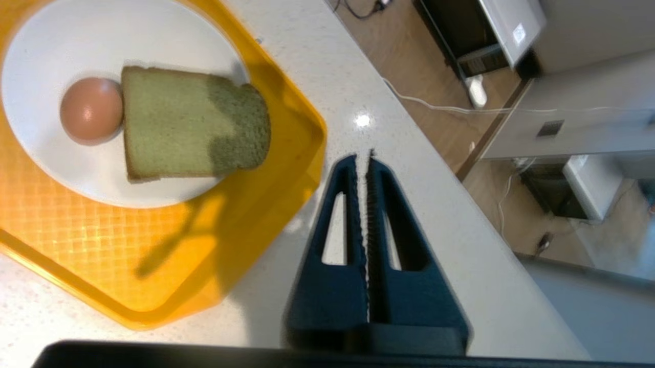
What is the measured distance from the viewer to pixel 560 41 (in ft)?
5.050

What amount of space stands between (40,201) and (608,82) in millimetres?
1892

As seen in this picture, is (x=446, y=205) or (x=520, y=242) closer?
(x=446, y=205)

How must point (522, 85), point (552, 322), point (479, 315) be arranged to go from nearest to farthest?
point (479, 315) → point (552, 322) → point (522, 85)

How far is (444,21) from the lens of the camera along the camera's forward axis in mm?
1420

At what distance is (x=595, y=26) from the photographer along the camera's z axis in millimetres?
1371

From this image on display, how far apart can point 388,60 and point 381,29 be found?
0.124 m

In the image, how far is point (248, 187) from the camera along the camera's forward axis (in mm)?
359

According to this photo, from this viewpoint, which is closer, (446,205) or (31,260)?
(31,260)

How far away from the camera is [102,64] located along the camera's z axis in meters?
0.284

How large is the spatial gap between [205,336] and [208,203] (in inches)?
5.54

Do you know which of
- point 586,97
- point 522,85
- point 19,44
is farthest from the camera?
point 522,85

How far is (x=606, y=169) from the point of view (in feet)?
4.493

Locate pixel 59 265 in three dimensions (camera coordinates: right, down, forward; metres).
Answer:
(-0.238, 0.069, 0.285)

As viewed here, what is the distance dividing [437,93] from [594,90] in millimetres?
671

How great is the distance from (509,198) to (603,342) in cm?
100.1

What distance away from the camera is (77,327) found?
0.291 metres

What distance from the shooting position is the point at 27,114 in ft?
0.860

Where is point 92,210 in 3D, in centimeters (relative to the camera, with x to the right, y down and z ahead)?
(-21.4, 2.2, 29.3)

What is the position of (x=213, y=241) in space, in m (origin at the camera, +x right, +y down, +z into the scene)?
(-0.122, 0.058, 0.344)

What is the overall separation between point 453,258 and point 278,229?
0.256 metres

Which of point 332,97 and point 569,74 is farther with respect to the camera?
point 569,74

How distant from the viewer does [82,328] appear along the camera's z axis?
0.293 metres
